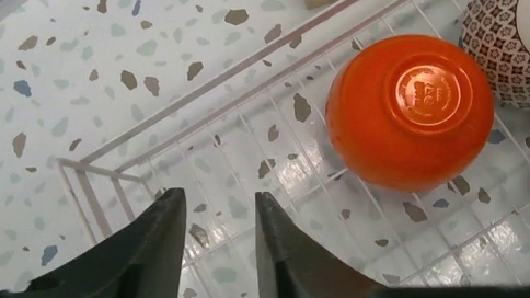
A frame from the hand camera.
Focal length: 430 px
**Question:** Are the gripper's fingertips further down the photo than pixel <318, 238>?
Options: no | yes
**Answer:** no

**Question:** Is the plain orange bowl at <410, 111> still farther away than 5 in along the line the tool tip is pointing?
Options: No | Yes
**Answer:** No

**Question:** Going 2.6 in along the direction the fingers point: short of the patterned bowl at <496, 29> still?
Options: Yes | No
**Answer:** Yes

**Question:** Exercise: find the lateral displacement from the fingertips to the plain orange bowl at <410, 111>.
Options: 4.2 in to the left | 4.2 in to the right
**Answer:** 4.2 in to the right

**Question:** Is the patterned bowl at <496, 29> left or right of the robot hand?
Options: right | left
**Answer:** right

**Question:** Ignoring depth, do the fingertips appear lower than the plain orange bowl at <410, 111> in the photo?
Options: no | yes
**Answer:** yes

